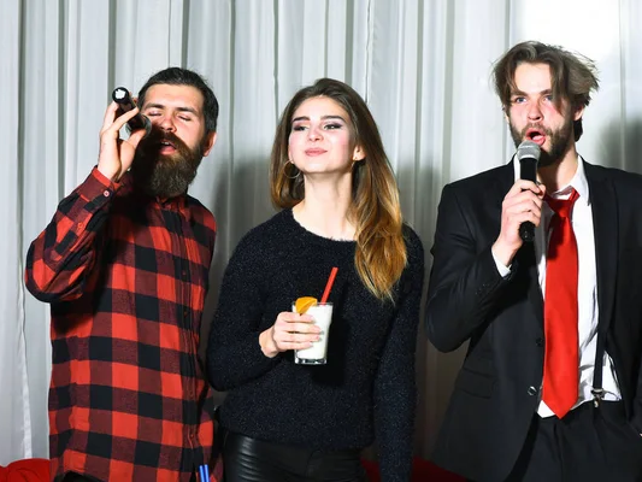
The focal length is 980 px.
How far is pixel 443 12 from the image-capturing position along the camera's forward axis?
11.2 feet

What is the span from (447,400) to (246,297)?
1363 mm

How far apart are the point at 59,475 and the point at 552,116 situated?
1297mm

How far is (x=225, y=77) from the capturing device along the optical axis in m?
3.27

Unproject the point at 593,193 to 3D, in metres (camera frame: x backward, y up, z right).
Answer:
(-2.15, 0.10, 0.60)

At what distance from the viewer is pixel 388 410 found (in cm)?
221

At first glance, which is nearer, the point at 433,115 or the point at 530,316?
the point at 530,316

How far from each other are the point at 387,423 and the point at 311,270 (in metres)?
0.38

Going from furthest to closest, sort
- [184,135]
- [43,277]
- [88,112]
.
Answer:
[88,112] > [184,135] > [43,277]

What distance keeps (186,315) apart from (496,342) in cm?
67

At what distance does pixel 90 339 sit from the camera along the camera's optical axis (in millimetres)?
2043

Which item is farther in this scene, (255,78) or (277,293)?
(255,78)

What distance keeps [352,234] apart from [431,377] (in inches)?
46.5

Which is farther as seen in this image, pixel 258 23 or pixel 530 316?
pixel 258 23

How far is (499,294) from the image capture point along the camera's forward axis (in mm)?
1987

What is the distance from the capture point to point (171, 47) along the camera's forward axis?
3.17 metres

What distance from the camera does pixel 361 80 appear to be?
11.1ft

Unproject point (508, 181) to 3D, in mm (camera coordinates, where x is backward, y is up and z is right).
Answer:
(-2167, 132, 415)

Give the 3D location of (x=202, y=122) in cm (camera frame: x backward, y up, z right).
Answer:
(-236, 28, -28)

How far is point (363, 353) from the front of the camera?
218 cm

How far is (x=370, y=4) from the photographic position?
11.2 feet

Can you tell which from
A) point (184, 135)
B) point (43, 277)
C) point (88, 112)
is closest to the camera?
point (43, 277)

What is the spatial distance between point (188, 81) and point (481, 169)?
131cm
